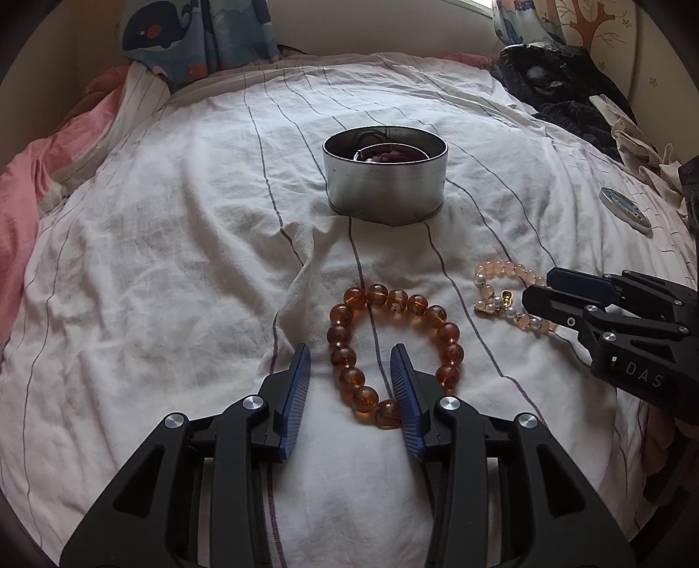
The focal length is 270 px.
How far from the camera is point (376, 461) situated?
3.23 inches

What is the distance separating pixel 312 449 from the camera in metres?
0.086

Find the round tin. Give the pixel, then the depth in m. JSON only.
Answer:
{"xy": [385, 174], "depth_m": 0.162}

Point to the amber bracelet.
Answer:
(389, 413)

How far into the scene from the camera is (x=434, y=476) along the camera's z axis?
0.075 m

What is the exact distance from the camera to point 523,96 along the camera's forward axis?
1.738 feet

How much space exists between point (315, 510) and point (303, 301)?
0.302 ft

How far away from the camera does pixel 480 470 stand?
47 millimetres

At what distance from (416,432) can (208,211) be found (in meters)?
0.181

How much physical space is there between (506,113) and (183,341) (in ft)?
2.373

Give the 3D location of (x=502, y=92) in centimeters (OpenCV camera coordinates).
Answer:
(49.6, -61.4, 59.0)

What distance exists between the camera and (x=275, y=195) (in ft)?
0.626

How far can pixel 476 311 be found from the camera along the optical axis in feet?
0.453

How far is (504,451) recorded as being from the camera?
60 millimetres

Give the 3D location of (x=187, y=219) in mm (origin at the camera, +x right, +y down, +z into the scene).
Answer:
(-115, -47, 165)

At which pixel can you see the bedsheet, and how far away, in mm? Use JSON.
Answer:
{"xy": [174, 261], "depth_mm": 145}

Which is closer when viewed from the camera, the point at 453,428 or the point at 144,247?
the point at 453,428

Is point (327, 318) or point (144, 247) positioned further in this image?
point (144, 247)

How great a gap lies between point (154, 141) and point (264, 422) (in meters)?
0.534

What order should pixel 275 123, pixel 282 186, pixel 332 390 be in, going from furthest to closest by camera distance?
pixel 275 123
pixel 282 186
pixel 332 390

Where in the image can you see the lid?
(624, 212)
